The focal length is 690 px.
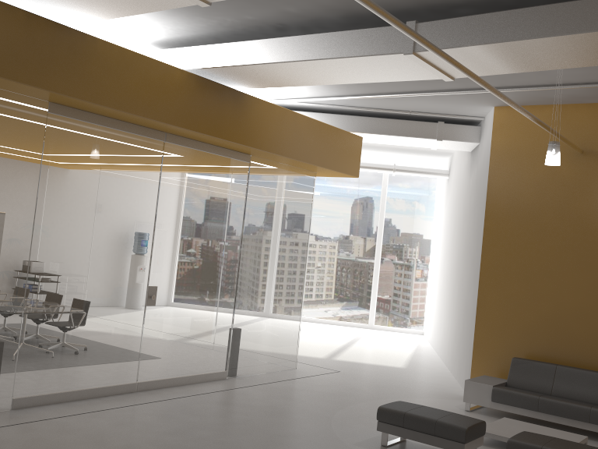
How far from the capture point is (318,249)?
62.4 ft

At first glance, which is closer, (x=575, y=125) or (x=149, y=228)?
(x=149, y=228)

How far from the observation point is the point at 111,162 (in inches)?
321

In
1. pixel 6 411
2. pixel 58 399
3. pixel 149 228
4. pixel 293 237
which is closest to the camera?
pixel 6 411

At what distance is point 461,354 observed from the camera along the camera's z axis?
11.7 meters

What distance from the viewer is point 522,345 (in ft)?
33.5

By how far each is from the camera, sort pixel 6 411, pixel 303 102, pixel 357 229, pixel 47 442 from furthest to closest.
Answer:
pixel 357 229 > pixel 303 102 > pixel 6 411 > pixel 47 442

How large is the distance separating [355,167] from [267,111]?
253 cm

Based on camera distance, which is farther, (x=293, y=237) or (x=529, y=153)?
(x=293, y=237)

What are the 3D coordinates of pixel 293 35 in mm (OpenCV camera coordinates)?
(-60, -2248, 8173)

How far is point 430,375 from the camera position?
1225 cm

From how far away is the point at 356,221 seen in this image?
18.9 m

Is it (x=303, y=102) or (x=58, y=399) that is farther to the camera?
(x=303, y=102)

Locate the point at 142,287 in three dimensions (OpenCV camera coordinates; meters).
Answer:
(-1.95, 0.78, 8.66)

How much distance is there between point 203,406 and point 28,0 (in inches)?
192

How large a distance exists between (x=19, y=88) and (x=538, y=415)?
7.32m

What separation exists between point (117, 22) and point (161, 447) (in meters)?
5.00

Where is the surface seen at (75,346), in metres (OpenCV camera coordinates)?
(-2.55, 1.39, 7.90)

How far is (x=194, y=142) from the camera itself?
30.2ft

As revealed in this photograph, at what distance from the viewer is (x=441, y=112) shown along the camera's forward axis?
11.6 metres

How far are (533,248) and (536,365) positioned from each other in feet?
5.59

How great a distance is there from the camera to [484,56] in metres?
6.67

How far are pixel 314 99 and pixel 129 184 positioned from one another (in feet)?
13.5
